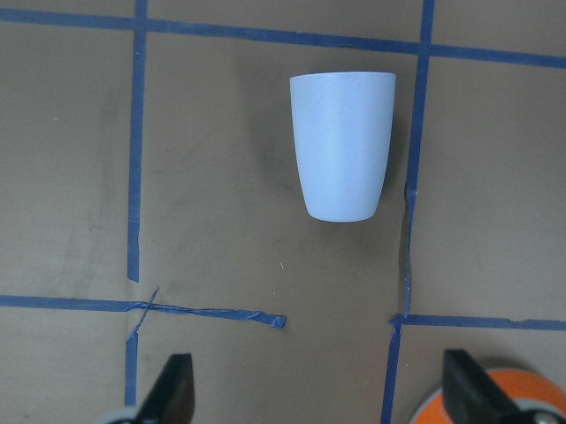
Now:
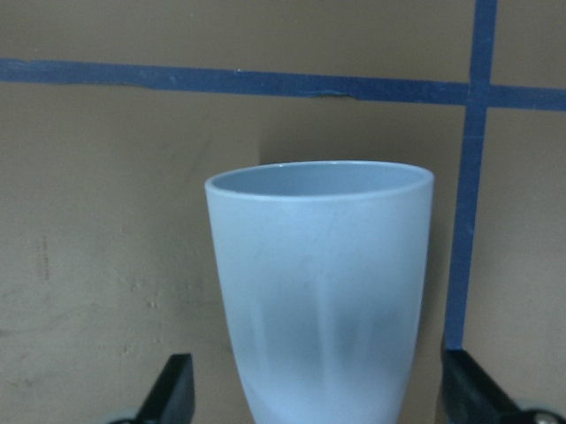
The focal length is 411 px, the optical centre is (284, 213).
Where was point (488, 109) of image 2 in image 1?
[430, 56]
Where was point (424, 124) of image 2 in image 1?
[396, 63]
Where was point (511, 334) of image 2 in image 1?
[443, 184]
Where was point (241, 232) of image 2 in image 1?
[310, 93]
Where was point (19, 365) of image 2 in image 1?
[171, 191]
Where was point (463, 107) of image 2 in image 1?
[416, 55]
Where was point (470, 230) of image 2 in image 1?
[420, 123]
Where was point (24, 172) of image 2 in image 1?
[183, 82]
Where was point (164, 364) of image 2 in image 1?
[251, 193]
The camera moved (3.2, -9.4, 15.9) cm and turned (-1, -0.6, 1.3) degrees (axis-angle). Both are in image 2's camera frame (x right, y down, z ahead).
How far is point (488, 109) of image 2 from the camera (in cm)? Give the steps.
Match in image 1: (430, 56)
Lens distortion: small
Without the rotation = (430, 56) rotated by (1, 0.6, -1.3) degrees = (432, 44)
Disparity in y = 44 - 109 = -65 px
Pixels from centre = 44 - 213 = -169 px
Depth = (focal length * move down - pixels from centre * move ahead) / disparity = (411 * (-9.4) - (-169) * 15.9) / (-65) = (-3863.4 - (-2687.1)) / (-65) = -1176.3 / (-65) = 18.1 cm
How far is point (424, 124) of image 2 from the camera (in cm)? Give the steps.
Match in image 1: (396, 63)
Lens distortion: small
Without the rotation = (396, 63) rotated by (1, 0.6, -1.3) degrees = (398, 52)
Disparity in y = 52 - 124 = -72 px
Pixels from centre = 52 - 213 = -161 px
Depth = (focal length * move down - pixels from centre * move ahead) / disparity = (411 * (-9.4) - (-161) * 15.9) / (-72) = (-3863.4 - (-2559.9)) / (-72) = -1303.5 / (-72) = 18.1 cm
